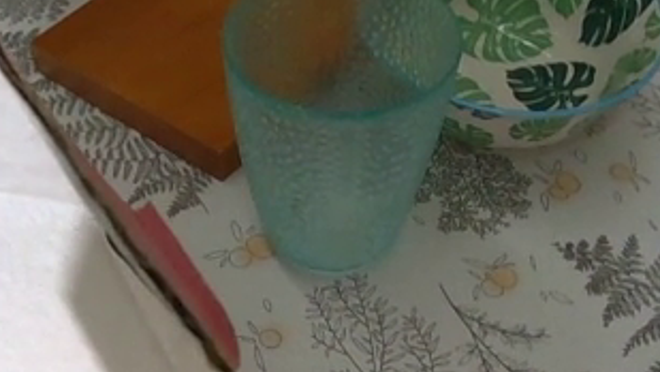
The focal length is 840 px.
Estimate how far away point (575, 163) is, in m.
0.359
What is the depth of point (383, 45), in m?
0.308
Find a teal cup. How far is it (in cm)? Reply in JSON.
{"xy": [338, 52], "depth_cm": 31.5}
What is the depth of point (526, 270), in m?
0.326
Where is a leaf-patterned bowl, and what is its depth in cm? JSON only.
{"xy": [562, 22], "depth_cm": 37.8}
